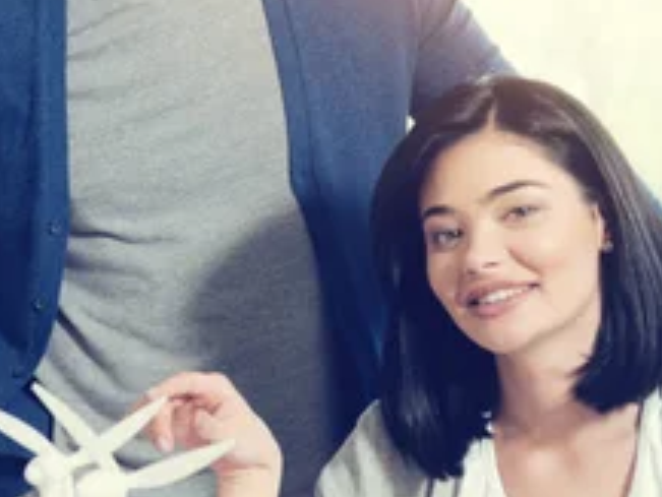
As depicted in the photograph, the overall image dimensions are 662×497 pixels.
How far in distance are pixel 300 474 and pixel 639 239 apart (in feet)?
1.36

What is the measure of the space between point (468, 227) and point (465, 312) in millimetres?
73

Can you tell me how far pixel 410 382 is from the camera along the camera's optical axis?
1849 millimetres

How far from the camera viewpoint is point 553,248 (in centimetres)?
184

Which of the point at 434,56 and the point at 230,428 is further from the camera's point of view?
the point at 434,56

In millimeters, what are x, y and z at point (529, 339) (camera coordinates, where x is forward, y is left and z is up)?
(1828, -166, -77)

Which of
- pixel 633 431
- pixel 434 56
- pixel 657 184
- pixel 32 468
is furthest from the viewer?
pixel 657 184

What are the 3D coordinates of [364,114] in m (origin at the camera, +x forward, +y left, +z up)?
(2.08, -0.03, 0.13)

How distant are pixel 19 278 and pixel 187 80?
24 cm

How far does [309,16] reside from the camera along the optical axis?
2.07m

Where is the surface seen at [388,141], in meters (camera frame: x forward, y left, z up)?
(2.10, -0.06, 0.10)

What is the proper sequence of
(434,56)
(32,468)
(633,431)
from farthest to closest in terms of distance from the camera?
1. (434,56)
2. (633,431)
3. (32,468)

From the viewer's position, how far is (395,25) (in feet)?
6.96

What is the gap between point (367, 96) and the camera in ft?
6.85

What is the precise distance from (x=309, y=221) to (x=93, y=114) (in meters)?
0.23

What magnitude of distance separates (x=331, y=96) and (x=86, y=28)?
0.24m

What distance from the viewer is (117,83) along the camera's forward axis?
2047mm

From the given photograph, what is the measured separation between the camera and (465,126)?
1879 mm

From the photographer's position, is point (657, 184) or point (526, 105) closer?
point (526, 105)

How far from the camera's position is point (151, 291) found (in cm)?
203

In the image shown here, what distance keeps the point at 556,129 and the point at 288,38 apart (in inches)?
12.5

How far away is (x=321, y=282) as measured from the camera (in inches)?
81.5

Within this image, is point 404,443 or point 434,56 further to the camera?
point 434,56
